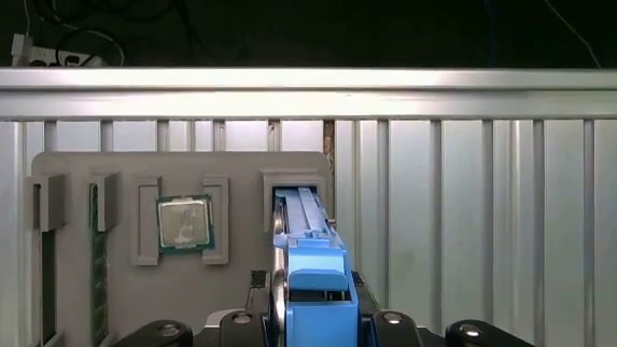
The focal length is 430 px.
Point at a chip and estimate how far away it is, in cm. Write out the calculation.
Pixel: (186, 221)
Opposite edges: (183, 196), (187, 250)
Size in the image = √((187 - 183)² + (250 - 196)²) = 54 px
Real size ≈ 3.6 cm
Distance = focal length × real size / size in the image = 430 × 3.6 / 54 = 28.7 cm
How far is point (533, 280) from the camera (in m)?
0.318
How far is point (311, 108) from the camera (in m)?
0.311
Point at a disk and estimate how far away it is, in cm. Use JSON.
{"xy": [317, 308], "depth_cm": 11.7}
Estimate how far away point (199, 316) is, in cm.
29.6
